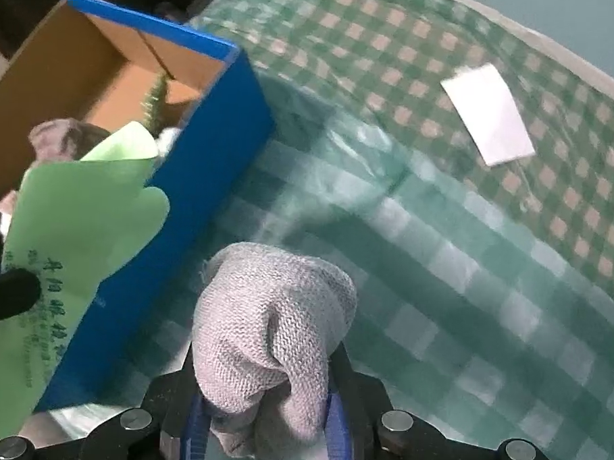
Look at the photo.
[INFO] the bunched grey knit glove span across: 3.2 cm
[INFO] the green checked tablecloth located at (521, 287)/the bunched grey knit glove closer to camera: the bunched grey knit glove
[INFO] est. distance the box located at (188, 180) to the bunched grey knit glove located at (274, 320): 21.6 cm
